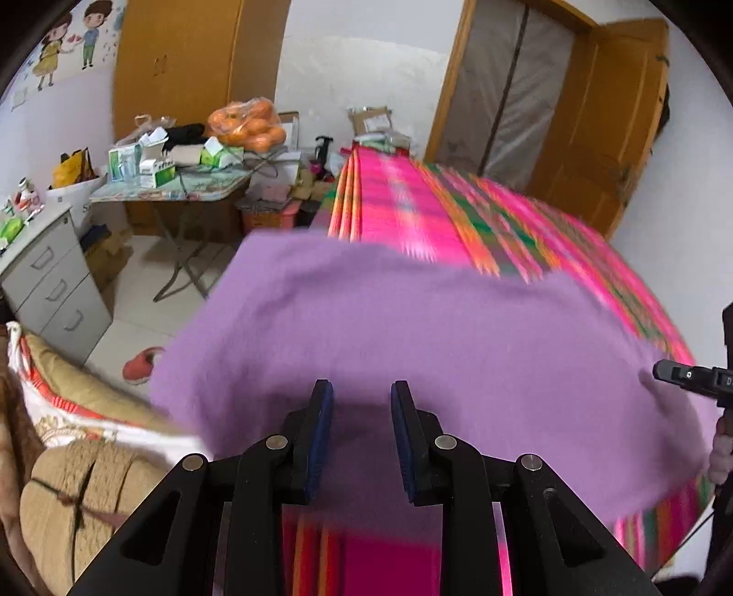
Q: What distance is there between the spot at pixel 355,464 and the spot at pixel 551,211?
a) 46.3 cm
b) 113.1 cm
c) 72.4 cm
A: c)
Q: Is the spot at pixel 323,364 at a shallower depth than the spot at pixel 347,127?
a) Yes
b) No
A: a)
Q: Work out whether the spot at pixel 591,301 or the spot at pixel 213,365 is the more distant one.
a) the spot at pixel 591,301
b) the spot at pixel 213,365
A: a)
Q: Farther one, the spot at pixel 355,464 or the spot at pixel 260,214?
a) the spot at pixel 355,464
b) the spot at pixel 260,214
A: b)
Q: Compute the depth of the spot at pixel 551,211 in camera coordinates.
a) 55.6 cm
b) 108.1 cm
A: a)
